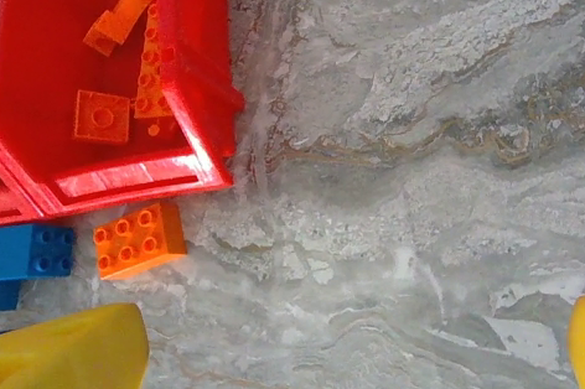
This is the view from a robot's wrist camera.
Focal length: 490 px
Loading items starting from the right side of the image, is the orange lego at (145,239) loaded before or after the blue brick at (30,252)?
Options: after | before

before

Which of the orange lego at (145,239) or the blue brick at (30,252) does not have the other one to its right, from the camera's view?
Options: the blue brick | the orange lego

the orange lego

